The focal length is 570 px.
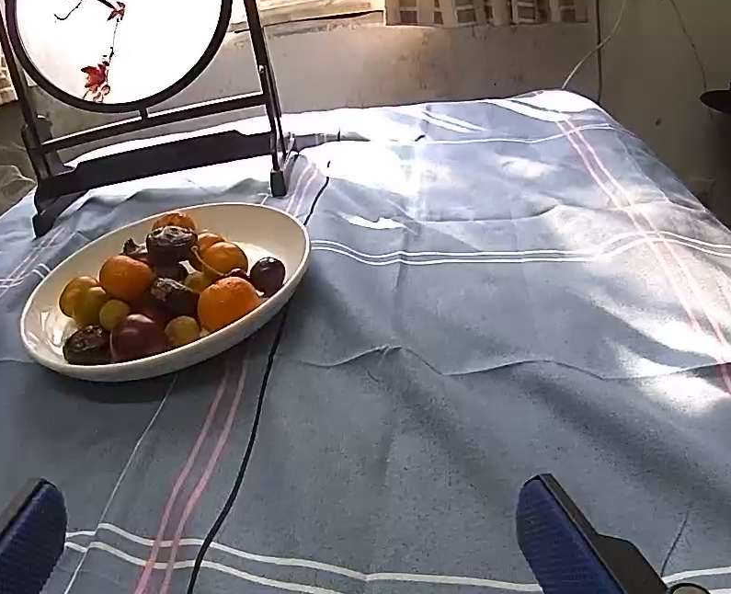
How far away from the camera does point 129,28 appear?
618mm

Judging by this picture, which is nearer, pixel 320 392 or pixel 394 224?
pixel 320 392

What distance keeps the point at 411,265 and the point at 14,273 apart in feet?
1.50

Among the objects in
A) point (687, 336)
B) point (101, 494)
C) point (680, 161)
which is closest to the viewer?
point (101, 494)

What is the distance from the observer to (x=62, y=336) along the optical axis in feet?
1.43

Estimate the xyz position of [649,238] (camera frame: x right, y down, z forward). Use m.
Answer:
(0.245, -0.051, 0.441)

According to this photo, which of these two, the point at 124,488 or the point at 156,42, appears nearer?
the point at 124,488

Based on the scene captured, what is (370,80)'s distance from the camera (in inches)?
51.93

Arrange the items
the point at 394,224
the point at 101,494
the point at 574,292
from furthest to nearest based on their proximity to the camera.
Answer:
the point at 394,224
the point at 574,292
the point at 101,494

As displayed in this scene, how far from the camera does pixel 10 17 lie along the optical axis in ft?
1.88

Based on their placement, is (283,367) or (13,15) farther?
(13,15)

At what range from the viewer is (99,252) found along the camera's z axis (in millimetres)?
521

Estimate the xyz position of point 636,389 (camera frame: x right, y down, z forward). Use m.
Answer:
(0.165, 0.053, 0.312)

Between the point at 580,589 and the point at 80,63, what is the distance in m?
0.77

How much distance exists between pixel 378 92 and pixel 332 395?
113.8cm

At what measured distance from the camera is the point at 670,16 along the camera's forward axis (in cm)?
113.9

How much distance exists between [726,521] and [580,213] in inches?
13.29

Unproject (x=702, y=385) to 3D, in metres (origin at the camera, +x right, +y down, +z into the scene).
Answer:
(0.208, 0.051, 0.301)

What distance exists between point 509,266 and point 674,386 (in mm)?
182

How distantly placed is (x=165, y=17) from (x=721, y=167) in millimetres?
1371

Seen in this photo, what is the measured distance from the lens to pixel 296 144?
805 mm

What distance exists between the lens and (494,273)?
1.477ft

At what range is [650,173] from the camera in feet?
1.82
